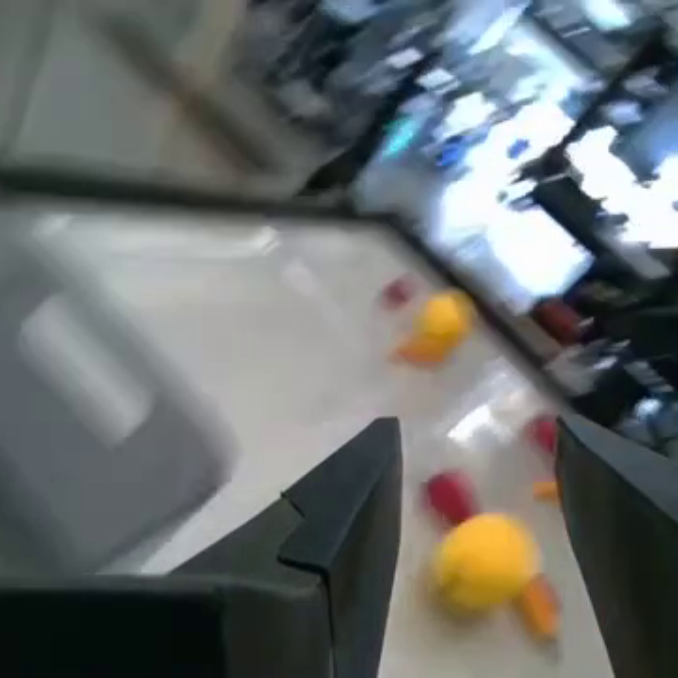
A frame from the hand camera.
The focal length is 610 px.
what correction lines the end effector up with the yellow fruit seen at (484, 562)? horizontal and vertical
Give it in cm. A rough figure will do.
Answer: I'd say 2 cm to the right and 16 cm down.
What is the depth gap between the gripper fingertips and the yellow fruit seen at (484, 562), along the approach direction only, in cm? A rough figure will do.
Answer: About 17 cm.
